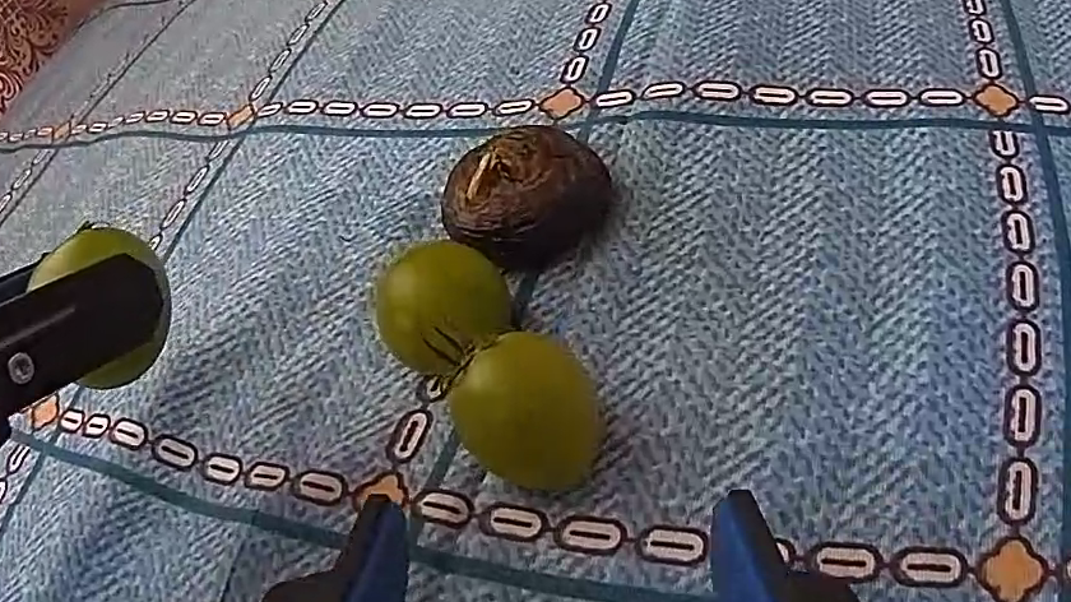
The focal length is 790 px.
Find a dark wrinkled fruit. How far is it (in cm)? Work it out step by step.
Location: (533, 191)
Edges: (462, 158), (593, 234)
Size in pixels = sqrt((593 - 462)^2 + (234 - 158)^2) = 151 px
True size: about 3.7 cm
Distance from the camera = focal length * true size / size in pixels = 790 * 3.7 / 151 = 19.4 cm
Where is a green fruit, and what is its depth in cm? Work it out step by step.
Location: (525, 411)
Edges: (484, 349), (578, 485)
Size in pixels = sqrt((578 - 484)^2 + (485 - 349)^2) = 165 px
True size: about 3.1 cm
Distance from the camera = focal length * true size / size in pixels = 790 * 3.1 / 165 = 14.8 cm
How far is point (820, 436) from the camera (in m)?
0.144
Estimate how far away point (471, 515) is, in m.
0.153
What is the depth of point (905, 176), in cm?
17.8
